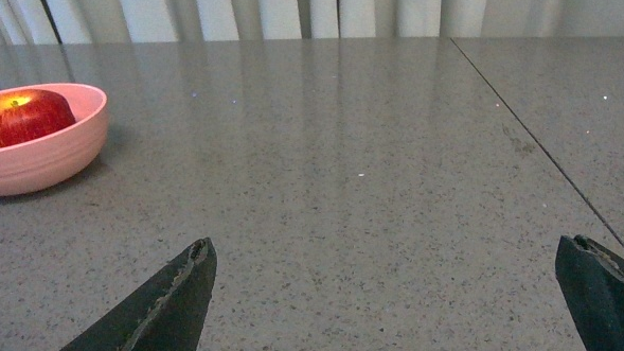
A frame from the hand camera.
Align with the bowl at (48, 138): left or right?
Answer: left
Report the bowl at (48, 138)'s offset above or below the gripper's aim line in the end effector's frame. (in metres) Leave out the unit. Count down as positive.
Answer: 0.074
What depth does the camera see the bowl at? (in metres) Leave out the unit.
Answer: 0.304
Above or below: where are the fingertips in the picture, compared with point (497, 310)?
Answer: above
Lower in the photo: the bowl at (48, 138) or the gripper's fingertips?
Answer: the gripper's fingertips
